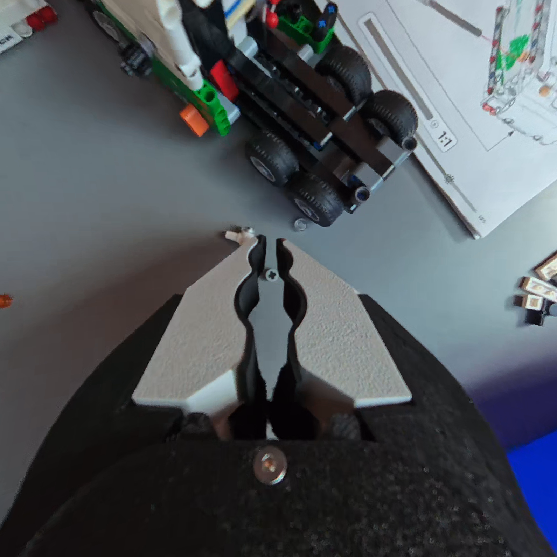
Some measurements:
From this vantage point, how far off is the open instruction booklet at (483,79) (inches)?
6.3 in
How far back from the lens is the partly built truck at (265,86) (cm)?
13.0 cm
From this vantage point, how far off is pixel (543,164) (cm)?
16.4 cm
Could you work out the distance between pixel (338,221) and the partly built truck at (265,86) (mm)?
79 mm
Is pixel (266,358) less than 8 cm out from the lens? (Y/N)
N
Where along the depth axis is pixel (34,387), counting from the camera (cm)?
17.2 cm
